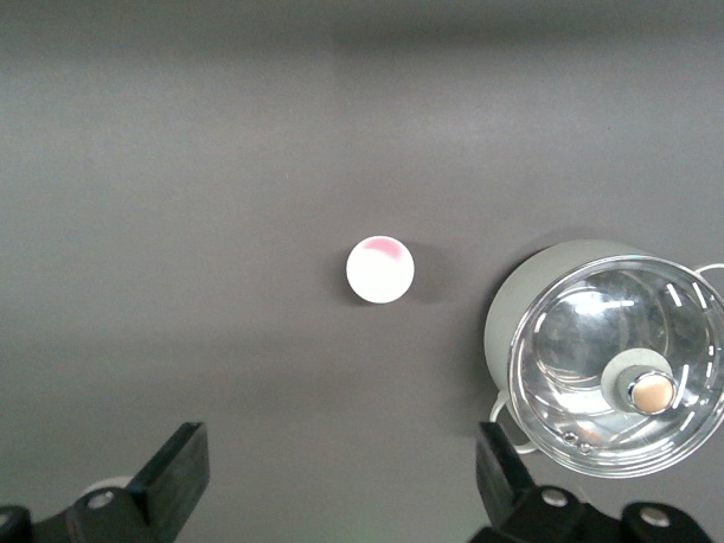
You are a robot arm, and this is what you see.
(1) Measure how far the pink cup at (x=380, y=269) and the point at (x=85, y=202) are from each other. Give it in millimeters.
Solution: 403 mm
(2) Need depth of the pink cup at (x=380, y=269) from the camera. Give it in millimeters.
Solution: 532 mm
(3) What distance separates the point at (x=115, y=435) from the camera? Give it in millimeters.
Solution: 657 mm
